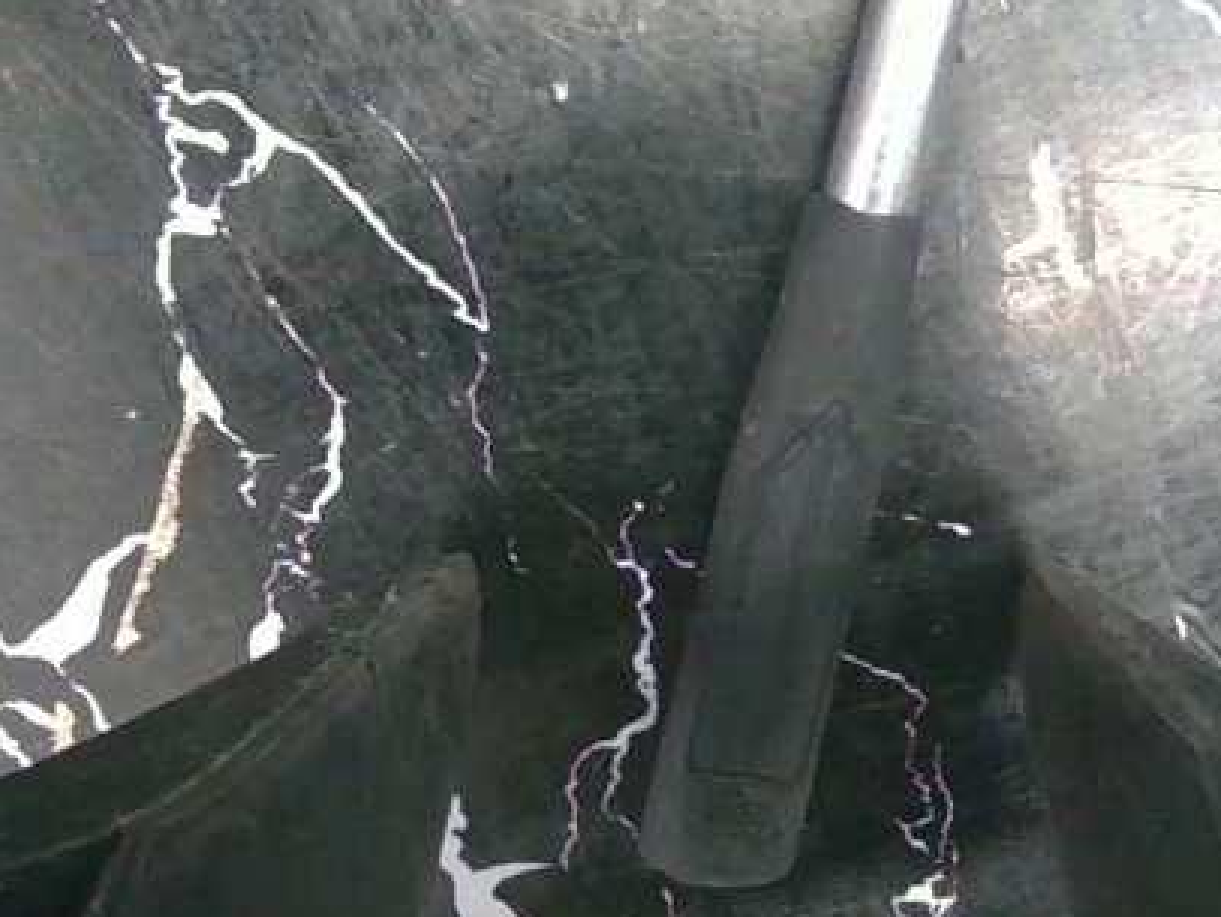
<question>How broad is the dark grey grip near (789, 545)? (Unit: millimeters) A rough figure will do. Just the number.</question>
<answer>16</answer>
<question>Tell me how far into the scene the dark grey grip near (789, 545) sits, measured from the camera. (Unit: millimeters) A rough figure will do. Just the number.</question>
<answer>137</answer>
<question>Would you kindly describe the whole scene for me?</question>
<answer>A long object with a dark grey handle and a shiny silver shaft lies on a dark, scratched surface with white, branching vein-like markings. Two dark gripper fingers reach in from the lower left and lower right, and bright light reflects off the surface at the upper right.</answer>
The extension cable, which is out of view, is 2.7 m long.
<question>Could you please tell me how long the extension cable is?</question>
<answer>2.7 m</answer>
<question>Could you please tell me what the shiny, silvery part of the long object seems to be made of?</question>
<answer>Metal, it seems</answer>
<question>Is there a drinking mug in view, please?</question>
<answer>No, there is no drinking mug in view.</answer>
